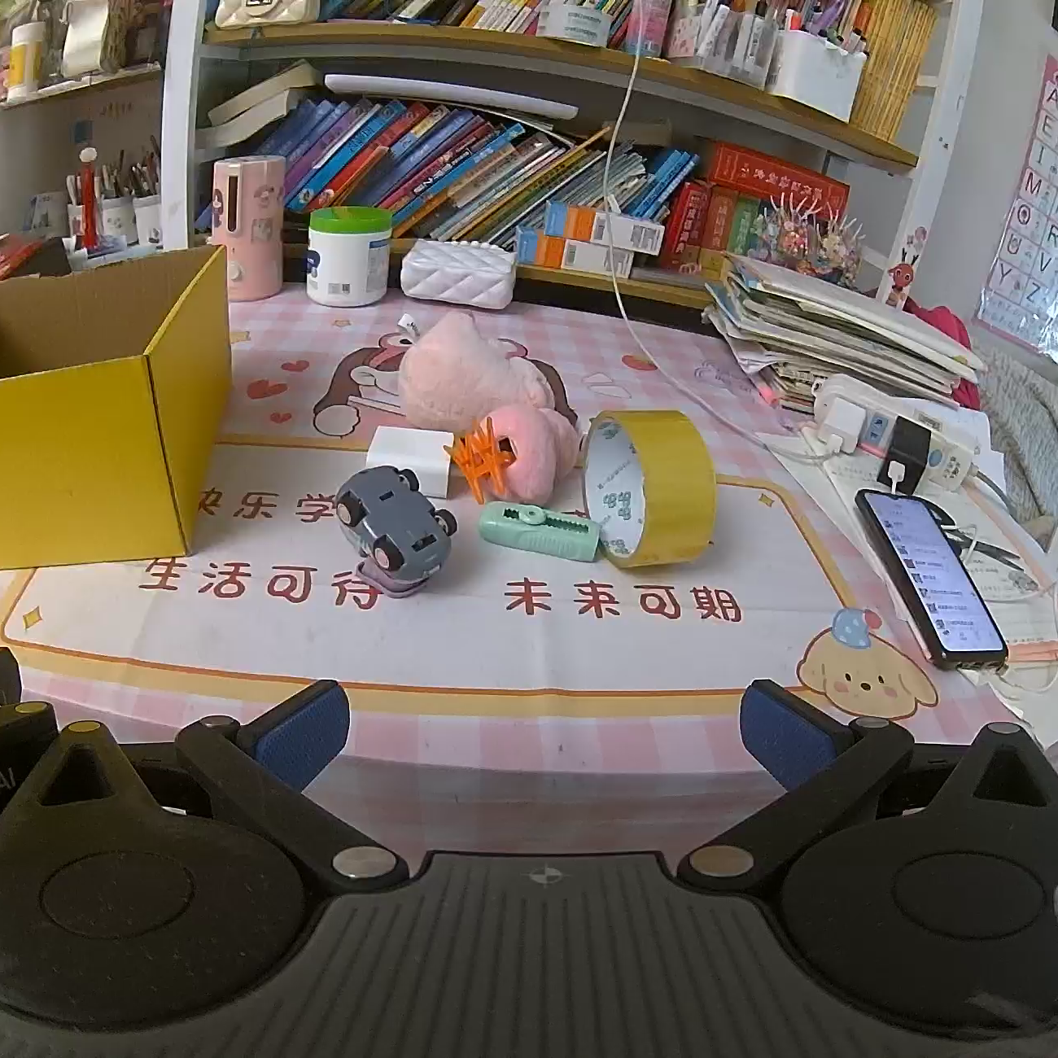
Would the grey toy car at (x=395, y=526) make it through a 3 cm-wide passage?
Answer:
no
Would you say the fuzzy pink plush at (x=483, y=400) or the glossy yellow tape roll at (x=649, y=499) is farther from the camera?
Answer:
The fuzzy pink plush, by depth.
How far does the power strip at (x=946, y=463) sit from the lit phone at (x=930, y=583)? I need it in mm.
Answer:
Around 204 mm.
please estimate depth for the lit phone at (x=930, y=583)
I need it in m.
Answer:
The lit phone at (x=930, y=583) sits about 0.353 m away.
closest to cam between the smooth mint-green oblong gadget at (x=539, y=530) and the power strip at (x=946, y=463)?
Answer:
The smooth mint-green oblong gadget sits closer.
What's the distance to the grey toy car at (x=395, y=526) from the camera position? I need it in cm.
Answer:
Roughly 28.0 cm.
